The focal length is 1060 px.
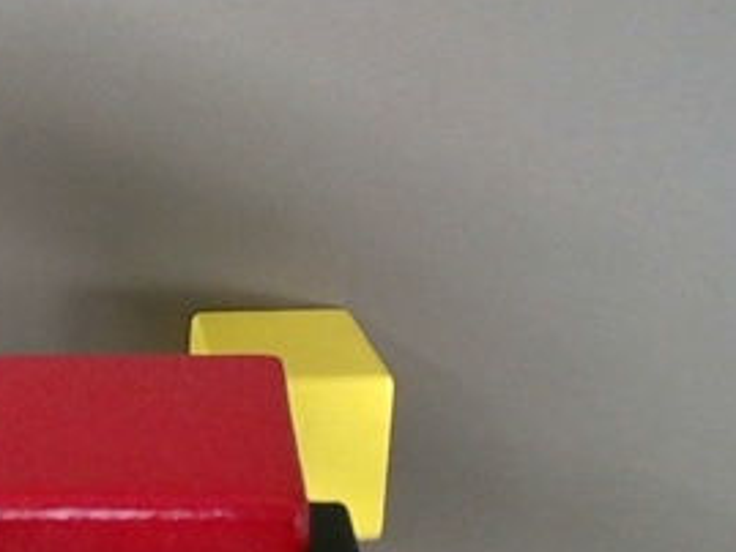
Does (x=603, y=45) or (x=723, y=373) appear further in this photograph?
(x=723, y=373)

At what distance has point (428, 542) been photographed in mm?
365

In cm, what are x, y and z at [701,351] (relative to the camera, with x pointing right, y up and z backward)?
(10.4, -2.2, -36.4)

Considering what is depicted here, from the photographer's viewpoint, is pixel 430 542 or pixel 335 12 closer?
pixel 335 12

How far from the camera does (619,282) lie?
347 mm

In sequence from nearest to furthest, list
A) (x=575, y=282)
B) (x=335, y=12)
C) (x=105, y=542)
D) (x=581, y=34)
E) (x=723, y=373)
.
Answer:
1. (x=105, y=542)
2. (x=335, y=12)
3. (x=581, y=34)
4. (x=575, y=282)
5. (x=723, y=373)

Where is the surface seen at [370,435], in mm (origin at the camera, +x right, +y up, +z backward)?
(0, -40, -281)

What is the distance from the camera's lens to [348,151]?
1.017 feet

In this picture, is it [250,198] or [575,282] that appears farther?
[575,282]

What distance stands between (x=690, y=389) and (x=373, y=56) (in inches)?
6.10

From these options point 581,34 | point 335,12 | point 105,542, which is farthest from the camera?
point 581,34

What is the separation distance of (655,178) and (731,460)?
0.344 ft

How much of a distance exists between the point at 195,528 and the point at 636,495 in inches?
10.47

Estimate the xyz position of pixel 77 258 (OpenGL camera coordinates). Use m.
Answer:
(-0.084, 0.005, -0.301)

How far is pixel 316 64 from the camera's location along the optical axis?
298mm

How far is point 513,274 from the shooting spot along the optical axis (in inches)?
13.29

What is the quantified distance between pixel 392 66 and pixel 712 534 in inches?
7.87

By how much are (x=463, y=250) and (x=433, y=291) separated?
0.051 ft

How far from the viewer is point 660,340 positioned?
0.359 meters

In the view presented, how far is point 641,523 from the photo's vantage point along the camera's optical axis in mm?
383

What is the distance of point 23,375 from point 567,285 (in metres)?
0.206

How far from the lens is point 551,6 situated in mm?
309

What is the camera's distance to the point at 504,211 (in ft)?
1.081
